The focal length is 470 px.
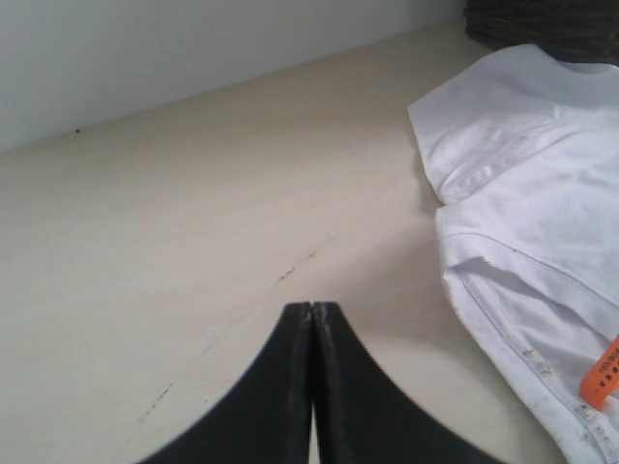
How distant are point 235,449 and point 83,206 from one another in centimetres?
46.2

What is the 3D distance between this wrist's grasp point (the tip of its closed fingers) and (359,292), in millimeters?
212

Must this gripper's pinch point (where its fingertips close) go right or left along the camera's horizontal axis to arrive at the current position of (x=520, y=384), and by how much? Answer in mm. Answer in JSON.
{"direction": "right", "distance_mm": 106}

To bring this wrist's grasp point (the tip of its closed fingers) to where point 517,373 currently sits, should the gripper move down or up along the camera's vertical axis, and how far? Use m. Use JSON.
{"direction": "down", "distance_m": 0.052}

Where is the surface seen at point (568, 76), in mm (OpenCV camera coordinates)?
(225, -116, 415)

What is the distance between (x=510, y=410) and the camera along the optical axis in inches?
9.49

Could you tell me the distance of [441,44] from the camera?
1.949 feet

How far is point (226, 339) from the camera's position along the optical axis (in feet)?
1.049

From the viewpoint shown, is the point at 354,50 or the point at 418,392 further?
the point at 354,50

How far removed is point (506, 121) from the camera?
39.6cm

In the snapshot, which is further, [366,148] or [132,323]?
[366,148]

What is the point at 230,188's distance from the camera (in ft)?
1.474

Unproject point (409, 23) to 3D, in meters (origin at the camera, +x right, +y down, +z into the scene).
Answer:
(0.126, -0.233, 0.596)

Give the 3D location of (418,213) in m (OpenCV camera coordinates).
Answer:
(0.086, 0.002, 0.373)

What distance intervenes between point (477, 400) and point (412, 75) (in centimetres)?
39.0

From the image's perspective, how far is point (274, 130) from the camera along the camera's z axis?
515 millimetres

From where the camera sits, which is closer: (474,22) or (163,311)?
(163,311)

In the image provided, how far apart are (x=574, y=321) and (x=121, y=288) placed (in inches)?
12.37

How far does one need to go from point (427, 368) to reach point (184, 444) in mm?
234

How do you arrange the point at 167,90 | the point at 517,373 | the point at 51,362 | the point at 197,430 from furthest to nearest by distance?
the point at 167,90 > the point at 51,362 > the point at 517,373 > the point at 197,430

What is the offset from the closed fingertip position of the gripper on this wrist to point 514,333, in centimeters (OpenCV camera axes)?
(11.2, 3.5, 14.4)

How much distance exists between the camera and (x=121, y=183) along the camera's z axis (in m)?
0.491

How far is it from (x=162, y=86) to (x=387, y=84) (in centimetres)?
26.8

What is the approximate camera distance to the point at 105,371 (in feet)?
1.044

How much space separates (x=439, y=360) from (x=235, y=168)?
0.916 ft

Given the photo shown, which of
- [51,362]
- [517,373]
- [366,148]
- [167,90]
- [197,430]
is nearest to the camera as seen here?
[197,430]

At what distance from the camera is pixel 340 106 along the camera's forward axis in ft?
1.726
